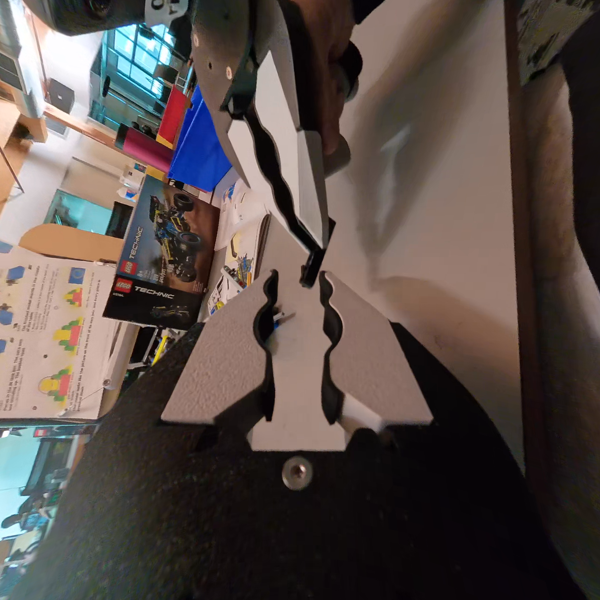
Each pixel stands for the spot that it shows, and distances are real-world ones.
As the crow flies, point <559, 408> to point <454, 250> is three inches.
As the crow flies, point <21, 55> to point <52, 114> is seventy-one inches.
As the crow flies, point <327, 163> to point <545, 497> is seven inches.
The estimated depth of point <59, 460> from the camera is seventy-one inches.
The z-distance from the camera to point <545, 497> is four inches.
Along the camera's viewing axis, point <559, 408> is four inches out.
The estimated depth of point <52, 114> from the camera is one hundred ninety inches.
